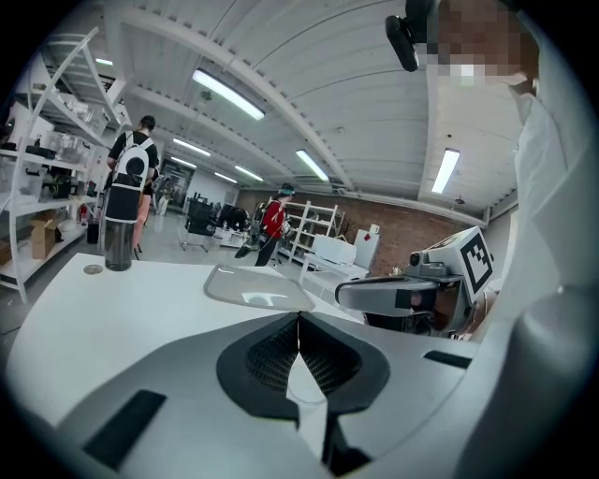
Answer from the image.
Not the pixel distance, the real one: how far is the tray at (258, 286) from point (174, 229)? The straight-line distance between the tray at (258, 286) and point (174, 229) is 4.38 meters.
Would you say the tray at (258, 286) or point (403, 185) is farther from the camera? As for the tray at (258, 286) and point (403, 185), the farther away is point (403, 185).
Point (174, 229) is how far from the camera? The z-distance from the camera to point (174, 229) is 3.25 meters.
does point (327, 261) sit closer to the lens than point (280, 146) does yes
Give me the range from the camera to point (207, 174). From the lens, point (207, 174) is about 4.96 meters away.
